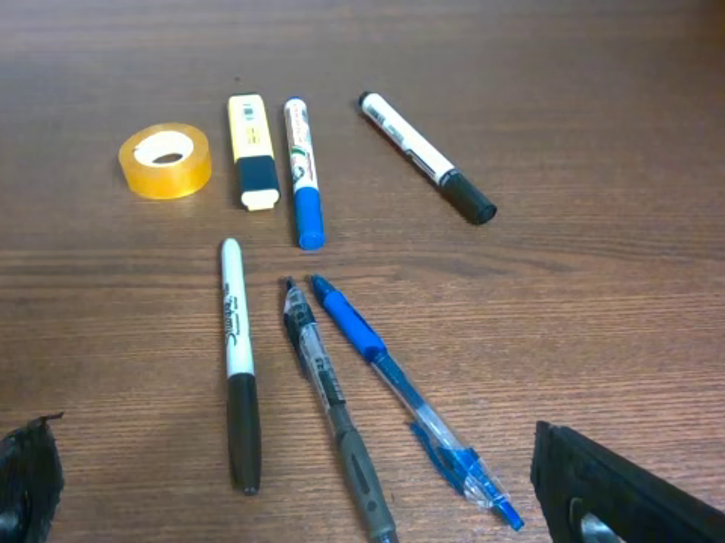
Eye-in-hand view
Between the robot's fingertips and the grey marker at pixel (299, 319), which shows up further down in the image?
the robot's fingertips
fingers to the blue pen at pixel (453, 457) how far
about 12.9cm
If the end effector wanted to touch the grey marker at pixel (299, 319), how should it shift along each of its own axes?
left 0.1cm, then down 5.0cm, then forward 13.6cm
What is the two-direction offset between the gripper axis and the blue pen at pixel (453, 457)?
right 6.2cm, then down 8.1cm
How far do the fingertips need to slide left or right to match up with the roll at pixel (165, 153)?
left 8.7cm
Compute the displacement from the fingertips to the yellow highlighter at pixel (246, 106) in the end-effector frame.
left 4.0cm, then up 3.3cm, then forward 28.8cm
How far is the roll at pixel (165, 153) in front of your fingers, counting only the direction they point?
about 23.8cm
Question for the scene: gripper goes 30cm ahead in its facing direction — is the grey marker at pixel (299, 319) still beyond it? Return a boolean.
false
